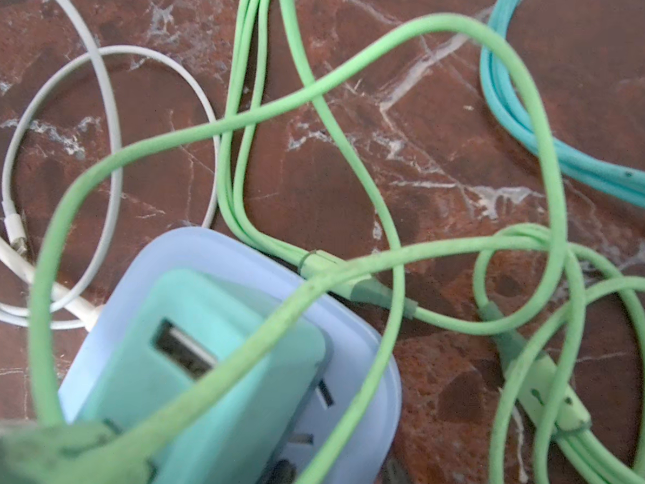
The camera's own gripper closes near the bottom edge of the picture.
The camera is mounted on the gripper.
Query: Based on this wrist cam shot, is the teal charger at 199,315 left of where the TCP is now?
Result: yes
